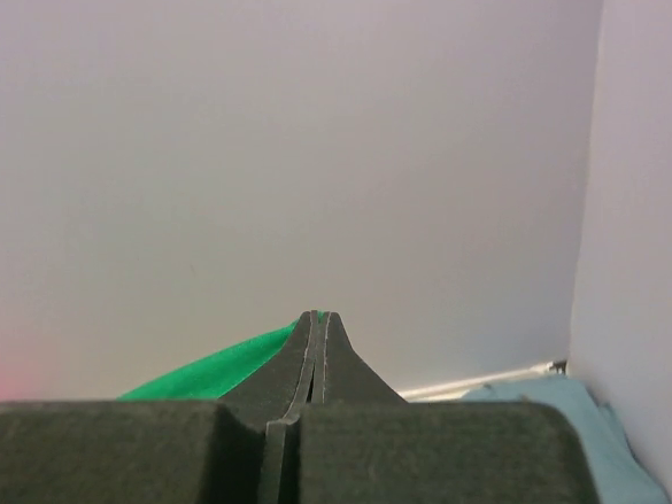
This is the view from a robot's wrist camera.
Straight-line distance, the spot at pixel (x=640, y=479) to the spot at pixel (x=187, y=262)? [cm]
64.7 centimetres
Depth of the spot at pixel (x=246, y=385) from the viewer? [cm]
8.7 centimetres
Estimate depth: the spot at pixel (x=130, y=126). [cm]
51.4 centimetres
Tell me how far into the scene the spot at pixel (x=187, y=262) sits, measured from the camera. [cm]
61.6 centimetres
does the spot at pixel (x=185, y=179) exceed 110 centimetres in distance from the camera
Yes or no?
no
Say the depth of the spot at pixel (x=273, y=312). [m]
0.671 metres
